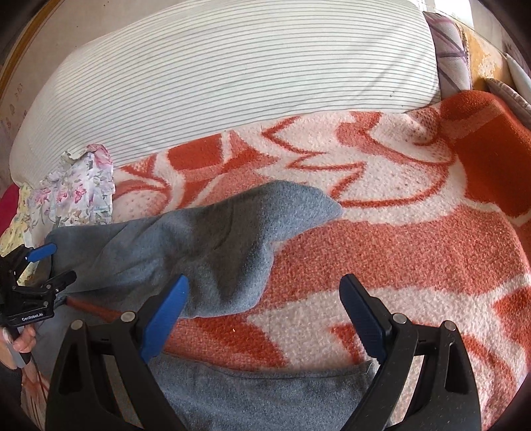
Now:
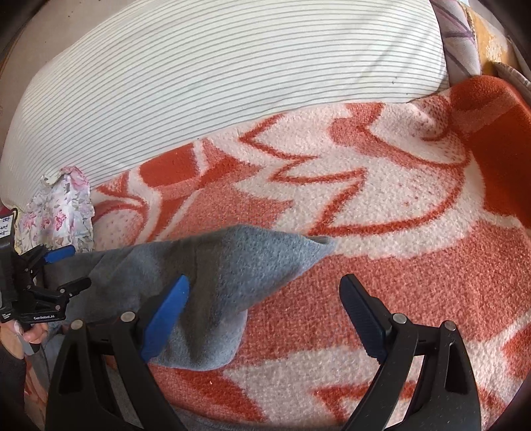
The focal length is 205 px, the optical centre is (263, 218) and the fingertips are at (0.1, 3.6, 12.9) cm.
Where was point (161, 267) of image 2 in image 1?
[194, 227]
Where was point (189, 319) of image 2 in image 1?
[221, 264]
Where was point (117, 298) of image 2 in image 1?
[139, 260]
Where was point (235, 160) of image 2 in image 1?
[256, 151]
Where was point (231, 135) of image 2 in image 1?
[255, 130]
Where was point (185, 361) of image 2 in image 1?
[215, 303]
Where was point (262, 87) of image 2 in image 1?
[282, 93]
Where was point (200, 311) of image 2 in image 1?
[231, 258]
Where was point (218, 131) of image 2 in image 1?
[243, 125]
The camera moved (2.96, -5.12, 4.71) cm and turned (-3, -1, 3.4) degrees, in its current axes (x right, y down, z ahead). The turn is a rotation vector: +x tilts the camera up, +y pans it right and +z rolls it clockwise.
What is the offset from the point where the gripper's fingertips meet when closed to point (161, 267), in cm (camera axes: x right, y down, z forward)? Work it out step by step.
Same point in image 1: (194, 227)
Lens distortion: too large to triangulate
Depth ≈ 20.3 cm
Right of the camera ≈ -11.3 cm
Down from the camera ≈ 5.4 cm
Offset = (right, down, depth) − fingertips = (-11.3, 5.4, 20.3) − (0.1, 3.6, 12.9) = (-11.4, 1.8, 7.4) cm
Between the fingers? no
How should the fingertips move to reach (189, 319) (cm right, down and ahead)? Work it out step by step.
Same point in image 1: (221, 264)
Lens distortion: too large to triangulate
Depth ≈ 15.4 cm
Right of the camera ≈ -6.5 cm
Down from the camera ≈ 8.8 cm
Offset = (right, down, depth) − fingertips = (-6.5, 8.8, 15.4) − (0.1, 3.6, 12.9) = (-6.6, 5.2, 2.5) cm
Between the fingers? no
